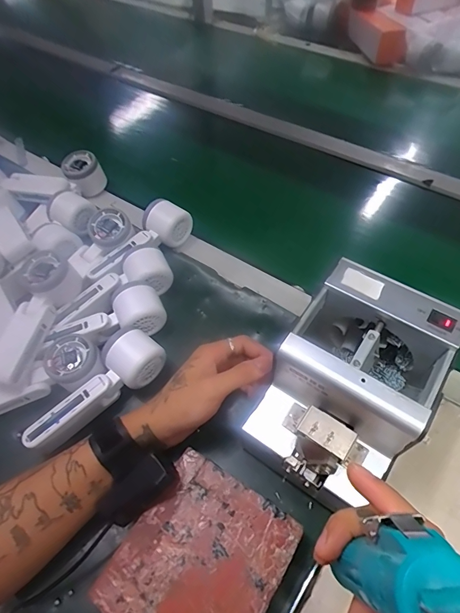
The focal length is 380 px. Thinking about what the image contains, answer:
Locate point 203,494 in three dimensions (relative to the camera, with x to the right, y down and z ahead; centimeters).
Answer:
(-2.5, 17.4, 35.2)

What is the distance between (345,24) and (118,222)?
2.702 ft

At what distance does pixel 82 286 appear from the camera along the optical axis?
0.484 meters

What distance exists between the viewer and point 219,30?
1.013 meters

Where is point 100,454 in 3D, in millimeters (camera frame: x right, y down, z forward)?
(-121, 138, 355)

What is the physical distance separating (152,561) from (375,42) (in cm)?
100.7

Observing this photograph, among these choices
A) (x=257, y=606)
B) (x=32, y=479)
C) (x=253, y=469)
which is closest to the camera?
(x=257, y=606)

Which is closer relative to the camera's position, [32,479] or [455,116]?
[32,479]

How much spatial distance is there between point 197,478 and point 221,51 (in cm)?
110.6

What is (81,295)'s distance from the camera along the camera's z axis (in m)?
0.481

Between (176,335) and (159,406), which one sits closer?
(159,406)

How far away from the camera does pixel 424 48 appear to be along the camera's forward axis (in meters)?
0.796

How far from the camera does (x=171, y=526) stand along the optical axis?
340mm

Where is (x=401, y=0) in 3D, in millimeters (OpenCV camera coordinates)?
(392, -698, 868)

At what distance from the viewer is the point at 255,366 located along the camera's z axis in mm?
375

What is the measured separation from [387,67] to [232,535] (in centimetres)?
96.9

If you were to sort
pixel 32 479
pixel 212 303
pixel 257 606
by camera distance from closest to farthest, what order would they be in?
pixel 257 606
pixel 32 479
pixel 212 303

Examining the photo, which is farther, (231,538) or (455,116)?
(455,116)

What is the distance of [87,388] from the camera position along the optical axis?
412 mm

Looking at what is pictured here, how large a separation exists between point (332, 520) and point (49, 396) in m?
0.342

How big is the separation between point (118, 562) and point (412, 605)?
27.5 centimetres

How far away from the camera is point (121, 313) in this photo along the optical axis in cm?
46.0

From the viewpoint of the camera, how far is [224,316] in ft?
1.637
